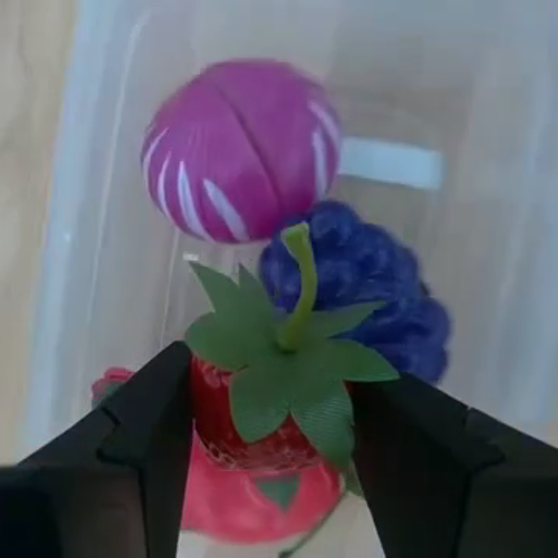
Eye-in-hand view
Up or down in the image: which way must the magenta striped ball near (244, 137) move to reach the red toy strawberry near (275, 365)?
down
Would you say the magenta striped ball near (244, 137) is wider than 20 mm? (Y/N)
Y
